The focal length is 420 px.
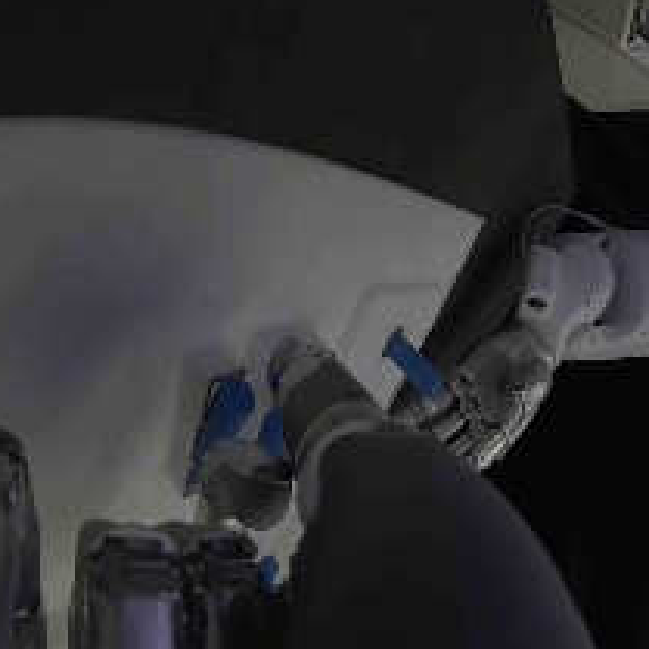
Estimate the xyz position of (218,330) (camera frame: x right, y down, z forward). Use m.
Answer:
(-0.039, 0.001, 0.156)

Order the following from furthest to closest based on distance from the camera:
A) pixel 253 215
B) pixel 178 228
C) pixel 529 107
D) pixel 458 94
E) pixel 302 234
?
pixel 529 107 > pixel 458 94 > pixel 302 234 > pixel 253 215 > pixel 178 228

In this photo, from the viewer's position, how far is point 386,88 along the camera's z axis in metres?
0.169

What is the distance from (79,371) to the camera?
0.111 m

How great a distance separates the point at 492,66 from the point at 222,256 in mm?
188

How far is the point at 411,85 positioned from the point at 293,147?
0.069m

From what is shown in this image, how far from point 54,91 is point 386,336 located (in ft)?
0.774

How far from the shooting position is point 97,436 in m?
0.128

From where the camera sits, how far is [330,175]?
16.7cm

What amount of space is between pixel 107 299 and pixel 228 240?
4.4cm

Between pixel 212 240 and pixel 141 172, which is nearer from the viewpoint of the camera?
pixel 141 172

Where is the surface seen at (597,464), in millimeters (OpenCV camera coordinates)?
(681, 228, 899)

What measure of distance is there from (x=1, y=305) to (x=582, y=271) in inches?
18.52

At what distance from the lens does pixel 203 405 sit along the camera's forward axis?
170mm

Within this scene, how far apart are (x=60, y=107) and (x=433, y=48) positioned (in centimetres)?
15.5

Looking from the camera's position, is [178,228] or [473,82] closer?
[178,228]

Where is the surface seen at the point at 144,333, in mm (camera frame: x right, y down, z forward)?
(-57, 0, 127)

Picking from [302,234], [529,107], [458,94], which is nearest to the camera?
[302,234]

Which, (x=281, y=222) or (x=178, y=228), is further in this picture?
(x=281, y=222)

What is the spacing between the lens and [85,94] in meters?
0.084

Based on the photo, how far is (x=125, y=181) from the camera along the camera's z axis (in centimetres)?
10.1

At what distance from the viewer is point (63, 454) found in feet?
0.386

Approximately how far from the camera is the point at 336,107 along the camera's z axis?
153 mm
